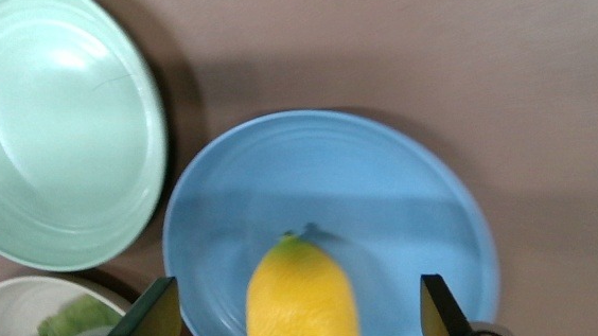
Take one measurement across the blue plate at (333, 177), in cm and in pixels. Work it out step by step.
Physical size: about 19.9 cm
Edge pixels: (164, 247), (493, 247)
Size in pixels = 493 - 164 = 329 px
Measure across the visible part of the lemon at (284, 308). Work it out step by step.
Physical size: about 6.1 cm
Edge pixels: (246, 308), (355, 308)
Size in pixels = 355 - 246 = 109 px
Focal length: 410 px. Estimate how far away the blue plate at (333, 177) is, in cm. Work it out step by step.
Distance from the camera = focal length * physical size / size in pixels = 410 * 19.9 / 329 = 24.8 cm
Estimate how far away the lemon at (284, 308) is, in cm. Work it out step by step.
Distance from the camera = focal length * physical size / size in pixels = 410 * 6.1 / 109 = 22.9 cm
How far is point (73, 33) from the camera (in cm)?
26.8
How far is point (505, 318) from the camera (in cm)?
25.0
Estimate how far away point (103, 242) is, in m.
0.280
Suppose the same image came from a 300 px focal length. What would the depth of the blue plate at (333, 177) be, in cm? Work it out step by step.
Distance from the camera = focal length * physical size / size in pixels = 300 * 19.9 / 329 = 18.1 cm
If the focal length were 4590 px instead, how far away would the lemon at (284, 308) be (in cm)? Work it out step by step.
Distance from the camera = focal length * physical size / size in pixels = 4590 * 6.1 / 109 = 256.9 cm
